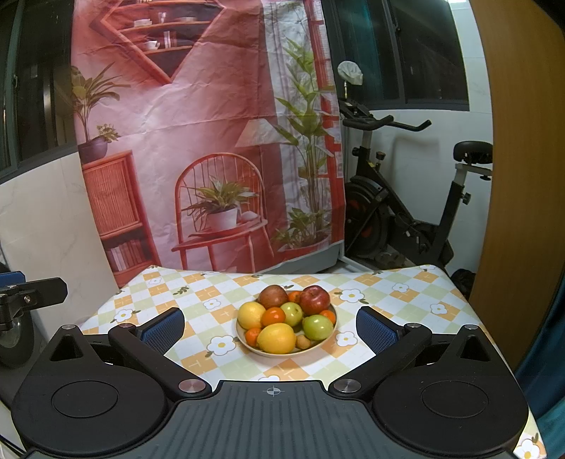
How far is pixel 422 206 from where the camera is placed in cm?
136.5

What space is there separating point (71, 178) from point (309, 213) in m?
1.233

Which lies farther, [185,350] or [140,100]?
[140,100]

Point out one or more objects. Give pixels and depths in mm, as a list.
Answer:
- exercise bike [406,212]: 1202 mm
- printed backdrop [198,141]: 971 mm
- tabletop [219,282]: 699 mm

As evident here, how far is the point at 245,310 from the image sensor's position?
0.486 m

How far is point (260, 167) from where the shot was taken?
1.151 m

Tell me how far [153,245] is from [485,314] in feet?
4.244

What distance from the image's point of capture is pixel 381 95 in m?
1.483

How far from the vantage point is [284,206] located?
127.8 cm

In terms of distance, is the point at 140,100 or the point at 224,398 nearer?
the point at 224,398

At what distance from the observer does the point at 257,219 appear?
1226 millimetres

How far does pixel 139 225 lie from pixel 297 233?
30.56 inches

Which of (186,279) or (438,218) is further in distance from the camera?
(438,218)

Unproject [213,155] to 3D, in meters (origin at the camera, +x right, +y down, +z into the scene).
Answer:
(-0.236, -0.376, 1.022)

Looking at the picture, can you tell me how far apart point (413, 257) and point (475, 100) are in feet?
3.039

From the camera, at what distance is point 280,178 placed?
1220 mm

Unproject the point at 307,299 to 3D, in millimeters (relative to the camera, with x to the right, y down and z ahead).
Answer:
(69, 100, 492)

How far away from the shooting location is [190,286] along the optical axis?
69.4cm
